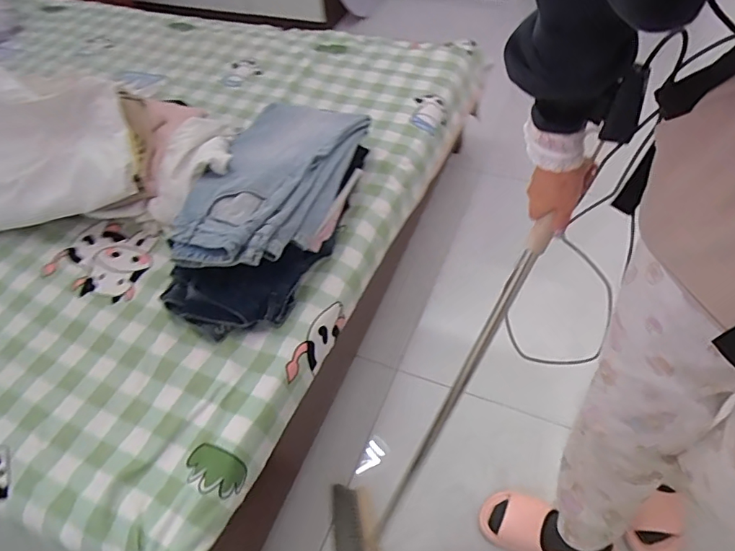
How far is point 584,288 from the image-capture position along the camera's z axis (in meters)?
1.077

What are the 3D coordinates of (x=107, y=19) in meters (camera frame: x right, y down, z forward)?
(-0.919, -0.902, 1.733)

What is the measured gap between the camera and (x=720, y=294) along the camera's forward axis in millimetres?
417

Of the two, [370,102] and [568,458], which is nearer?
[568,458]

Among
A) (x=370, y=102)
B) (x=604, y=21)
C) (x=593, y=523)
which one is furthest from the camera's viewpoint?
(x=370, y=102)

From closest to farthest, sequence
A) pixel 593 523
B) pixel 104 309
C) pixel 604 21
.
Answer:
pixel 604 21
pixel 593 523
pixel 104 309

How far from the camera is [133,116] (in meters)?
1.130

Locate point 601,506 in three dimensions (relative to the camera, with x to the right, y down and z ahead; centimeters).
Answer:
(39.2, 38.8, 82.5)

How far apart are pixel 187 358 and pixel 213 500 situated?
0.256 m

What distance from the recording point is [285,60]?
1.541m

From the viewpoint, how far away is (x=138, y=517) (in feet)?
2.288

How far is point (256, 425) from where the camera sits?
0.772 m

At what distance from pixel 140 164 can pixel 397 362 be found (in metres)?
0.771

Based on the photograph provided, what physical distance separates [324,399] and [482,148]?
3.661 feet

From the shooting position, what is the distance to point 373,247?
1045mm

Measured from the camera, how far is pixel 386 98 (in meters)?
1.389

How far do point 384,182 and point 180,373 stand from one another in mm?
595

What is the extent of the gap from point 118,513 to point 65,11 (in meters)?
1.789

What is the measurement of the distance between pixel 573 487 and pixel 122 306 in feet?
2.954

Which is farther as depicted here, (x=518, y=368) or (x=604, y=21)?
(x=518, y=368)

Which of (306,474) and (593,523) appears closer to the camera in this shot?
(593,523)

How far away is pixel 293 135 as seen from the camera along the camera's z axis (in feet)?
3.502

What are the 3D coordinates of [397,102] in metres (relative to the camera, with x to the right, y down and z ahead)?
(0.081, -0.478, 1.359)
